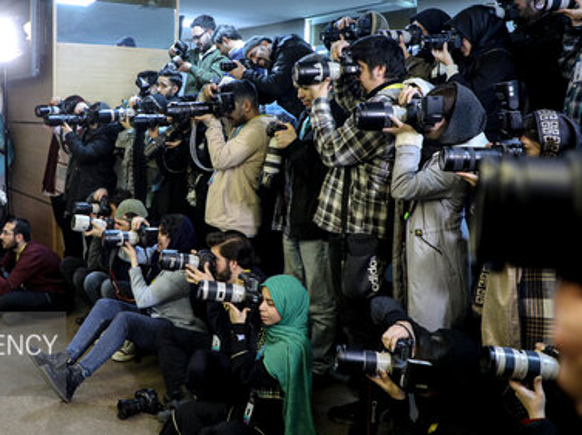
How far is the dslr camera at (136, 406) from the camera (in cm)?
316.8
